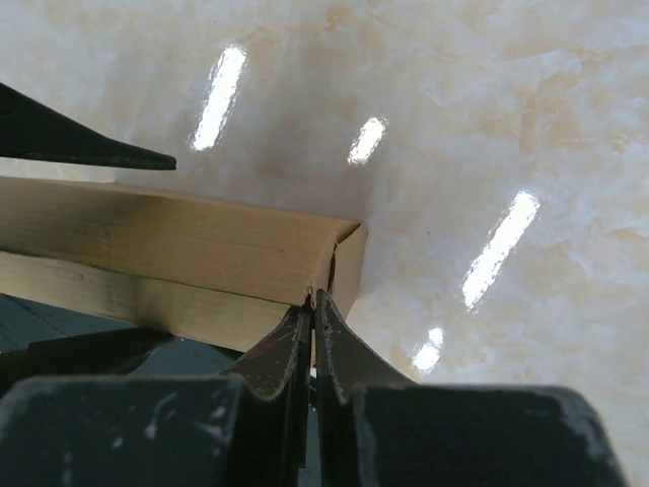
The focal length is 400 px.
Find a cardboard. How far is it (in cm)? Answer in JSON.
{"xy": [201, 269], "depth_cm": 13.7}
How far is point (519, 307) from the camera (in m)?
0.234
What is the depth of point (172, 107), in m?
0.257
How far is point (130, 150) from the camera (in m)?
0.149
